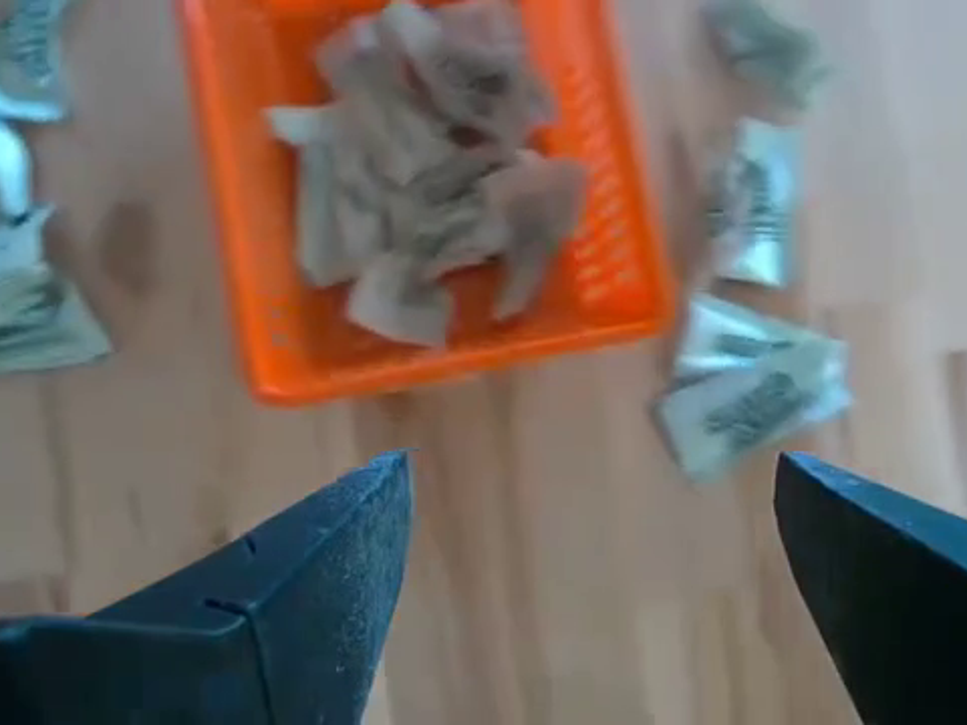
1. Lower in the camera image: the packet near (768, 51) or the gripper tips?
the gripper tips
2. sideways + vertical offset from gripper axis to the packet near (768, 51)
7.6 cm right; 8.0 cm up
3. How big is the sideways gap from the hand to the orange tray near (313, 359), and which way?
8.2 cm left
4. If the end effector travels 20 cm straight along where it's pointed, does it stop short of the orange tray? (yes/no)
no
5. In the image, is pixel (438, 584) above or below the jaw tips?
below
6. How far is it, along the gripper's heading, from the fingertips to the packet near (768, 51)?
17.4 cm
